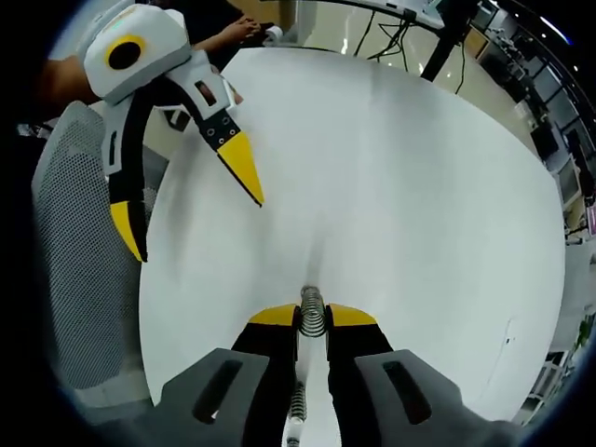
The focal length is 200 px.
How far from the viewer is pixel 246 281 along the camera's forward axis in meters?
0.17

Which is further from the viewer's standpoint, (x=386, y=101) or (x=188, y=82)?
(x=386, y=101)

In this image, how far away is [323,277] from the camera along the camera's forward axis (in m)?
0.17

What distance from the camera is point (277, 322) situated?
8.4cm

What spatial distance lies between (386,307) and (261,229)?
144 millimetres

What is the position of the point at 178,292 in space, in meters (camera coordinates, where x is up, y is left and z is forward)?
(-0.075, 0.132, 0.165)

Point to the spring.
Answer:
(313,311)

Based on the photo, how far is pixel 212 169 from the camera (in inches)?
7.82

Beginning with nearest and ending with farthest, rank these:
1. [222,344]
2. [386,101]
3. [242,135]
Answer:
1. [242,135]
2. [222,344]
3. [386,101]

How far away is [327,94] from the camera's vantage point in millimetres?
229

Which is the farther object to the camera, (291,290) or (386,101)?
(386,101)

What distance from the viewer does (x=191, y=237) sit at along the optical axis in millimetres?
180

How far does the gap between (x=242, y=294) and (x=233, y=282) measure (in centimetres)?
1.4

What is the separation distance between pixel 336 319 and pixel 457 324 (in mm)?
205

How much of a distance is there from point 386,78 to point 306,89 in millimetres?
149

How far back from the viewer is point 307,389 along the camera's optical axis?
145 mm

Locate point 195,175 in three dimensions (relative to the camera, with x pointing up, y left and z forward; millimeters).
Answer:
(52, 126, 196)

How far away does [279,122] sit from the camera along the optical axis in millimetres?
215
